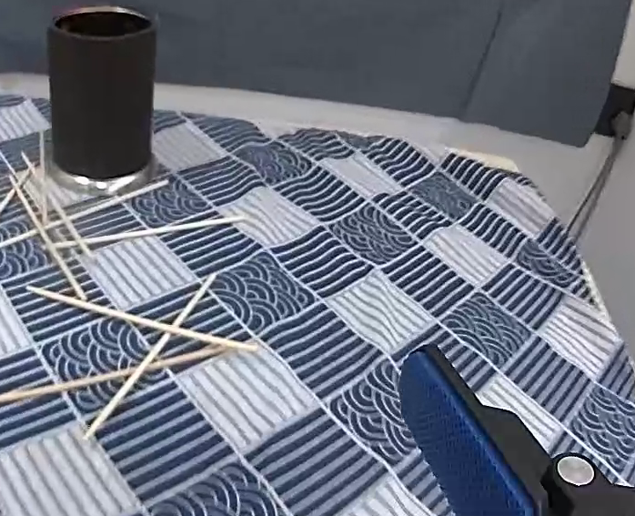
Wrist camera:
Operator: Can you tell me which is farther away, the holder seen at (103, 106) or point (608, 111)?
Robot: Point (608, 111) is further away.
Operator: which one is more distant point (540, 278) or point (45, 399)
Robot: I'd go with point (540, 278).
Operator: Compare the depth of point (136, 280) and point (0, 20); which is closer to the camera?
Robot: Point (136, 280), I think.
Operator: How far is point (349, 277) from where the picture was taken? I need it in centimeters.
Robot: Looks like 50.9 cm.
Operator: depth from camera for point (111, 59)
I need it in centimeters.
Robot: Close to 44.7 cm.
